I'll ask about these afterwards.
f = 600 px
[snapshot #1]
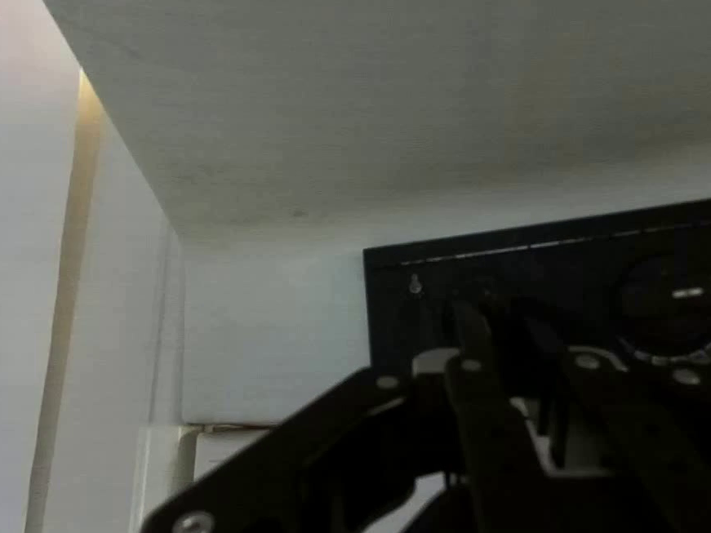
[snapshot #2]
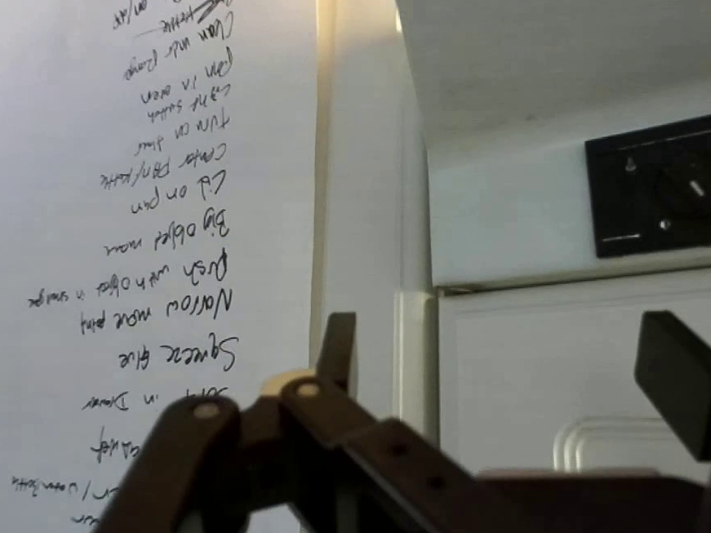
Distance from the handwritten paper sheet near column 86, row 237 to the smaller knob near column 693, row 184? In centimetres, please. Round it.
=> 42 cm
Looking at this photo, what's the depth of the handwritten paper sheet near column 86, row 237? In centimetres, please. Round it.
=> 47 cm
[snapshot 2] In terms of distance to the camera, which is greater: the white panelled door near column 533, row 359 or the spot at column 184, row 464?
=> the white panelled door near column 533, row 359
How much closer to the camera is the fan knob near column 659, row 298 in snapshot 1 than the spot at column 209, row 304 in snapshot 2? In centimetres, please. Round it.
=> 23 cm
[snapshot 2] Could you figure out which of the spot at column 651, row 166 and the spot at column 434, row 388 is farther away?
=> the spot at column 434, row 388
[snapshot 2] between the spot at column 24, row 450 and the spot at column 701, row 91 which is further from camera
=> the spot at column 24, row 450
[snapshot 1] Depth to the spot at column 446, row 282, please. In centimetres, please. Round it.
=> 19 cm
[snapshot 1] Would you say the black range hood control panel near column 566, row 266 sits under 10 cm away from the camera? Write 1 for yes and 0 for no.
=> 0
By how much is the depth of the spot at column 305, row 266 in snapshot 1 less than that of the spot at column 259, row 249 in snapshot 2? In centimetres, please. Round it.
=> 16 cm
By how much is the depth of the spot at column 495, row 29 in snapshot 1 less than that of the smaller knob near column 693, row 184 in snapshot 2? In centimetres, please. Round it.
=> 9 cm
